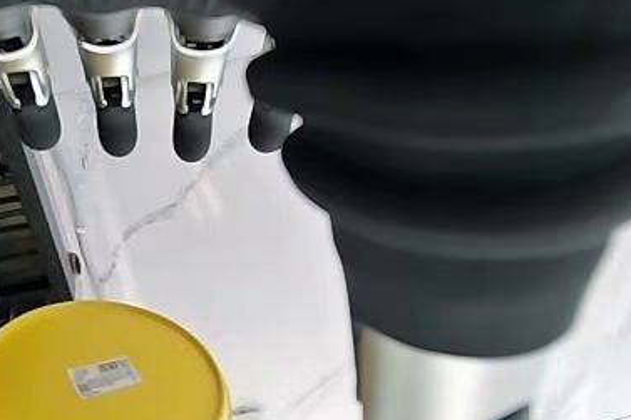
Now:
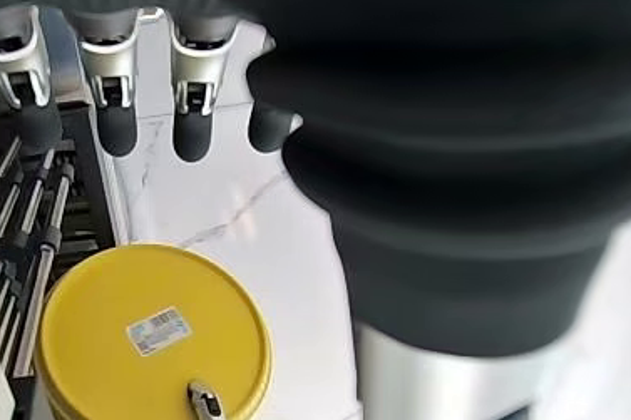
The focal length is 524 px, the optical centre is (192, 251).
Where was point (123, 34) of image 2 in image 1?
on the gripper
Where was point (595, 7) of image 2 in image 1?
on the gripper
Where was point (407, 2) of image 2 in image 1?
on the gripper
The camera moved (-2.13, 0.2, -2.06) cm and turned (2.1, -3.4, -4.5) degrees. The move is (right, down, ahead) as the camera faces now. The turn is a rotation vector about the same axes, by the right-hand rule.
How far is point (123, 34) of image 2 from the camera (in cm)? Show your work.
Match in image 1: it moves with the camera, so can't triangulate
Depth by eye ≈ 15.0 cm
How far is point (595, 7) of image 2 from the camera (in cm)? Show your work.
Match in image 1: it moves with the camera, so can't triangulate
Depth by eye ≈ 4.7 cm
